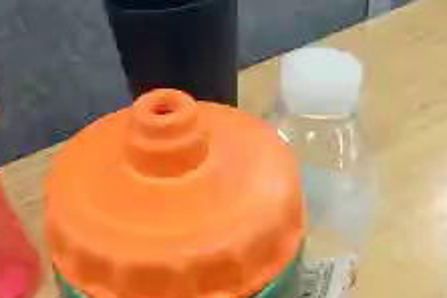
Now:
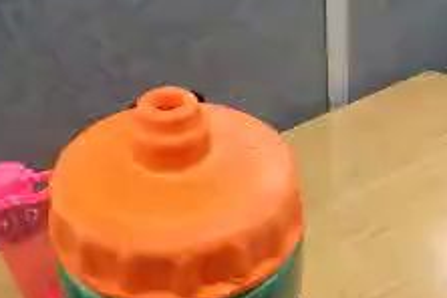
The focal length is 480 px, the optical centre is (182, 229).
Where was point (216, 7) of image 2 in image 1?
out of view
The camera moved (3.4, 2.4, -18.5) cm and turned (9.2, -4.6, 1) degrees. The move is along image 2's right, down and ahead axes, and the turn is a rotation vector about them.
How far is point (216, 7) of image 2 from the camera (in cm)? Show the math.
Same point in image 1: out of view, so can't triangulate
Depth by eye ~ 65.6 cm
